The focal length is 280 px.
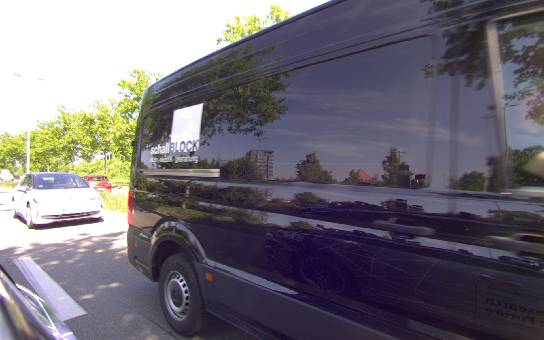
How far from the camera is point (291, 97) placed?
1788 millimetres

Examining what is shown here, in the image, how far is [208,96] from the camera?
2410mm

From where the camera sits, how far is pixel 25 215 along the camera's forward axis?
26.4 feet

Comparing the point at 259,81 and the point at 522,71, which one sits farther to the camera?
the point at 522,71

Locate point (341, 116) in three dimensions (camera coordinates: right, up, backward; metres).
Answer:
(0.41, 0.29, -1.58)

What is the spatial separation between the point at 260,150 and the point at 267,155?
62mm

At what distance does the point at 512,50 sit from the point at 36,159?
92015mm

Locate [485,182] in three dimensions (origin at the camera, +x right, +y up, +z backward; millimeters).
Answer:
(1932, -115, -2510)

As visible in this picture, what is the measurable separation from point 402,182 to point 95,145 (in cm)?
4595

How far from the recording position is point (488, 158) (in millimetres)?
2582

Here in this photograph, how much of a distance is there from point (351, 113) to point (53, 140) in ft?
187

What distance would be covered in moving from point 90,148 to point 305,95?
4601 cm

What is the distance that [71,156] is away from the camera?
4992cm

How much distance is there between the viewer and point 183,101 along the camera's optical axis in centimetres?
270

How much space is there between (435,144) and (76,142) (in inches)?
2170

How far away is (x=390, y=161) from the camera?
4.54ft

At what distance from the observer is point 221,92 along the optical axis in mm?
2300

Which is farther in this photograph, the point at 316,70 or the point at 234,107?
the point at 234,107

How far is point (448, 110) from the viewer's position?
1194 mm

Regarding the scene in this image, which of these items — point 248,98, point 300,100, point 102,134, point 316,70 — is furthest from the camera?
point 102,134

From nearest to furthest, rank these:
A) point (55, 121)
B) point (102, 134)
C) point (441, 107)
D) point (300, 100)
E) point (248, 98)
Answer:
point (441, 107)
point (300, 100)
point (248, 98)
point (102, 134)
point (55, 121)

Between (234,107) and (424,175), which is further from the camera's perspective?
(234,107)

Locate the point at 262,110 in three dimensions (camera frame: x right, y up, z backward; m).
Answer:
(-0.04, 0.41, -2.01)
